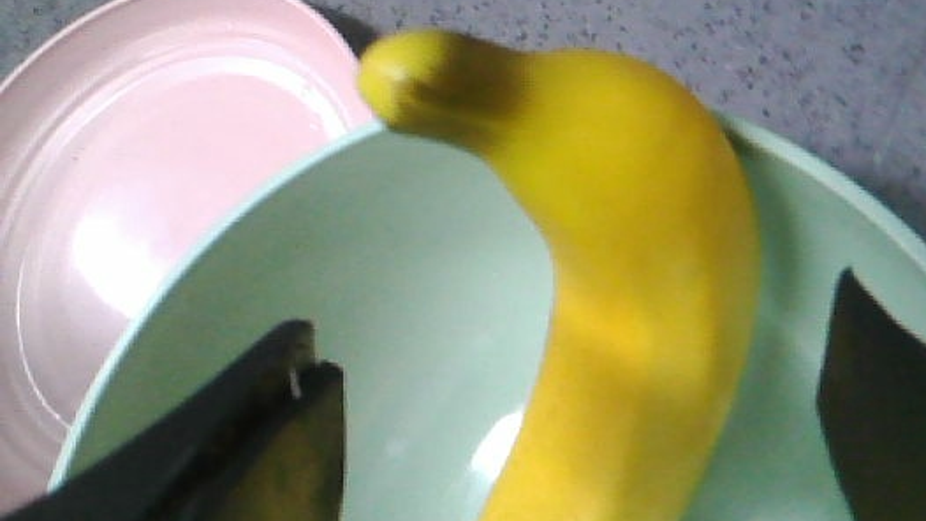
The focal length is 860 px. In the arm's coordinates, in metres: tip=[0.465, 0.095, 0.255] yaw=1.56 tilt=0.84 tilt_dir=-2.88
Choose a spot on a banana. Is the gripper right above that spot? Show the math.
Banana: pixel (608, 152)
Spot straight below the gripper: (675, 435)
Error right in the picture ≈ 0.004 m
Error up in the picture ≈ 0.035 m
Picture right, in the arm's axes = (cos(yaw), sin(yaw)) = (cos(1.56), sin(1.56)) = (0.011, 1.000)
Picture up, in the arm's axes = (-sin(yaw), cos(yaw)) = (-1.000, 0.011)
Move = error right × picture right + error up × picture up = 0.004 × (0.011, 1.000) + 0.035 × (-1.000, 0.011) = (-0.035, 0.004) m
Goal = tip + move = (0.465, 0.095) + (-0.035, 0.004) = (0.430, 0.099) m
Distance to move = √((-0.035)² + 0.004²) = 0.035 m
Lined up (within 0.02 m)? 0.035 ≥ 0.02, so no
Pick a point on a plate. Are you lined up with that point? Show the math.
Plate: pixel (393, 240)
Spot straight below the gripper: (675, 435)
Error right in the picture ≈ -0.069 m
Error up in the picture ≈ 0.050 m
Picture right, in the arm's axes = (cos(yaw), sin(yaw)) = (cos(1.56), sin(1.56)) = (0.011, 1.000)
Picture up, in the arm's axes = (-sin(yaw), cos(yaw)) = (-1.000, 0.011)
Move = error right × picture right + error up × picture up = -0.069 × (0.011, 1.000) + 0.050 × (-1.000, 0.011) = (-0.051, -0.068) m
Goal = tip + move = (0.465, 0.095) + (-0.051, -0.068) = (0.414, 0.027) m
Distance to move = √((-0.051)² + (-0.068)²) = 0.085 m
Lined up (within 0.02 m)? 0.085 ≥ 0.02, so no
